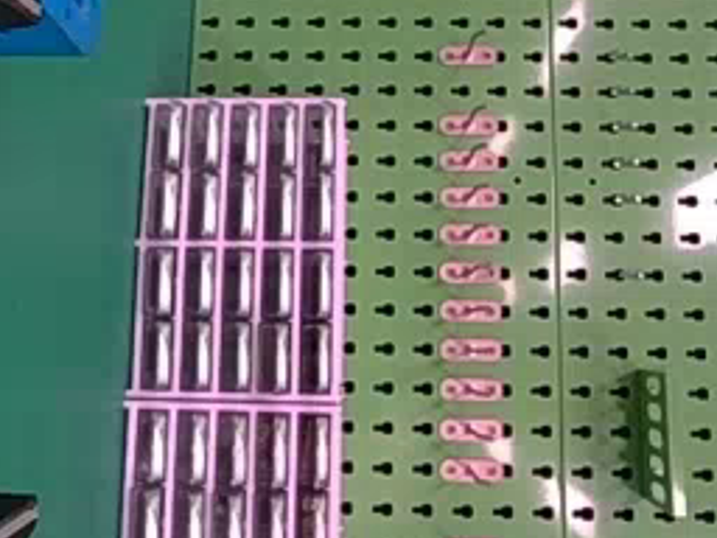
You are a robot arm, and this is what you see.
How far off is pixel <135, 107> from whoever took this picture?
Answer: 0.642 m
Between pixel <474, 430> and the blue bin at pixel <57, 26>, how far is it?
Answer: 0.655 m
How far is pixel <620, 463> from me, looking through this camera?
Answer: 0.767 m
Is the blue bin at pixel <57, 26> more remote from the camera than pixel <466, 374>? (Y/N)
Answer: N
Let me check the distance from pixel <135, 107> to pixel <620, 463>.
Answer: 0.716 m
